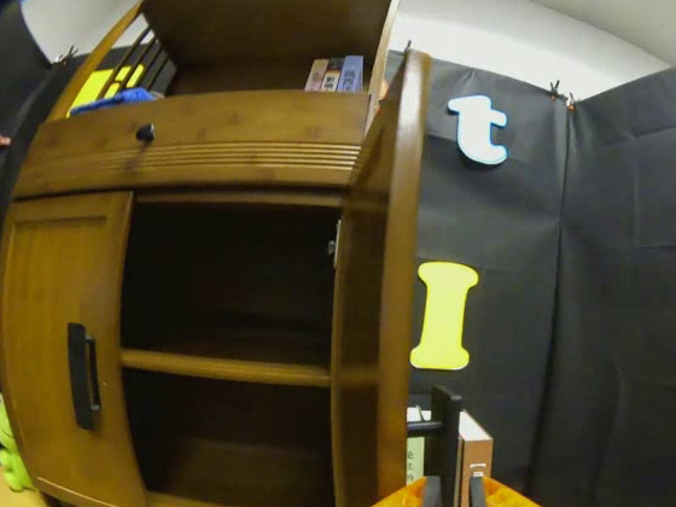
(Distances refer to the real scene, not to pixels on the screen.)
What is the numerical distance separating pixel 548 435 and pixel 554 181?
882 millimetres

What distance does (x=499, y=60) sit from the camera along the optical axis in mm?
1274

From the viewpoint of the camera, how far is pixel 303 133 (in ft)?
1.431

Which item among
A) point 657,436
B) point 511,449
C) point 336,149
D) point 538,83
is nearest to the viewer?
point 336,149

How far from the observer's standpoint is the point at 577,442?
2.504ft

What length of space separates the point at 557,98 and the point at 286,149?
3.909ft

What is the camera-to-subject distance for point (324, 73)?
72.9 cm

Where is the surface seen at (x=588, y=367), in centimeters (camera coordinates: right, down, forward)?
(63.3, 32.8, 80.0)

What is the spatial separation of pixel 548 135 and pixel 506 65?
44.8cm

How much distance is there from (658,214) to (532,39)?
129.8 centimetres

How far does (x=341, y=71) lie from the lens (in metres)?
0.722

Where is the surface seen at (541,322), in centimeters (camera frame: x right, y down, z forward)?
(57.2, 21.8, 97.0)

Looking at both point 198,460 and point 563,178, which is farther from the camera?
point 563,178

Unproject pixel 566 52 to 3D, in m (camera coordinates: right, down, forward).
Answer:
(0.995, -1.182, 1.429)

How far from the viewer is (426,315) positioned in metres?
0.973

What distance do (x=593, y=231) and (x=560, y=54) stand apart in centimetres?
119.3

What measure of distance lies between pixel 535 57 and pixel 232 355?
1.723 meters

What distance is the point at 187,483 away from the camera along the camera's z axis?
1.755ft

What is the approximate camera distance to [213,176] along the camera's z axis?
0.426m

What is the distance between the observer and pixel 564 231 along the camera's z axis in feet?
3.281

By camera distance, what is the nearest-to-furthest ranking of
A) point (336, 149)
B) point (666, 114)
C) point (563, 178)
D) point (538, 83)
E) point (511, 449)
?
1. point (336, 149)
2. point (666, 114)
3. point (511, 449)
4. point (563, 178)
5. point (538, 83)

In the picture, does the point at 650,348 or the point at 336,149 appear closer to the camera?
the point at 336,149
